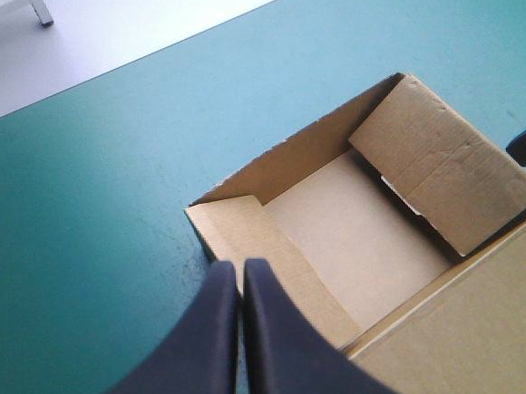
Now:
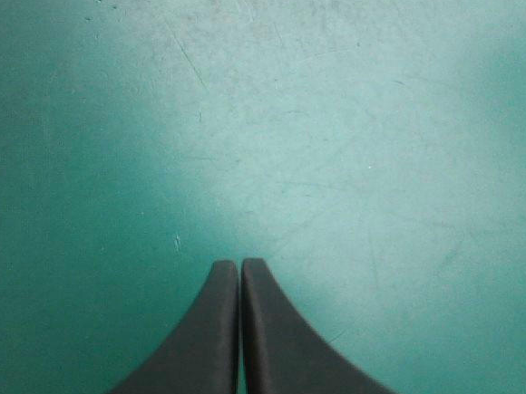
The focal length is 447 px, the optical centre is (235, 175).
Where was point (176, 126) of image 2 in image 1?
out of view
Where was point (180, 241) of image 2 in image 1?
out of view
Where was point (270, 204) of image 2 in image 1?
out of view
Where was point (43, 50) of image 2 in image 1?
out of view
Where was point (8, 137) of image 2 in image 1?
out of view
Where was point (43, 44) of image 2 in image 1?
out of view
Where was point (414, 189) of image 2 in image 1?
out of view
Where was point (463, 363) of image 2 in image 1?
out of view
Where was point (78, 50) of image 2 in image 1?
out of view
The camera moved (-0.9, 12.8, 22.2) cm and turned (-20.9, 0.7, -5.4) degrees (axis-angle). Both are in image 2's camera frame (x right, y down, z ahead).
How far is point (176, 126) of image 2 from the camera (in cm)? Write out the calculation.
In image 1: out of view, so can't triangulate
Depth: about 24.7 cm
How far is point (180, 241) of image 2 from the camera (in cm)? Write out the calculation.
In image 1: out of view, so can't triangulate
Depth: about 23.6 cm
